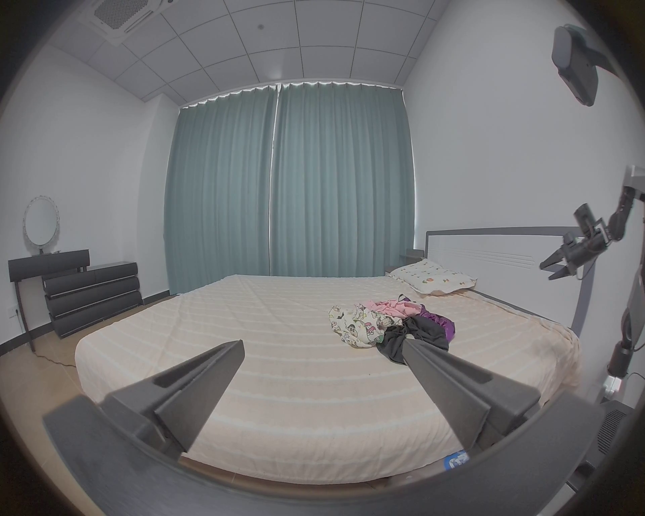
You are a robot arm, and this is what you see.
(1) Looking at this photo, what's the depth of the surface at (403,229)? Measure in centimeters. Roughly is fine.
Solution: 197 centimeters
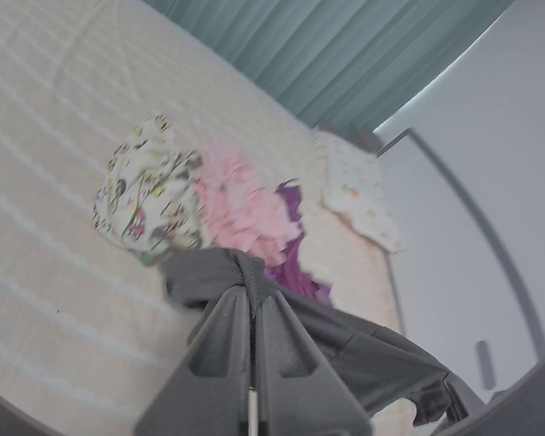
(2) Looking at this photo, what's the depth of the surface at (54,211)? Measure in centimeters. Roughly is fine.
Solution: 24 centimeters
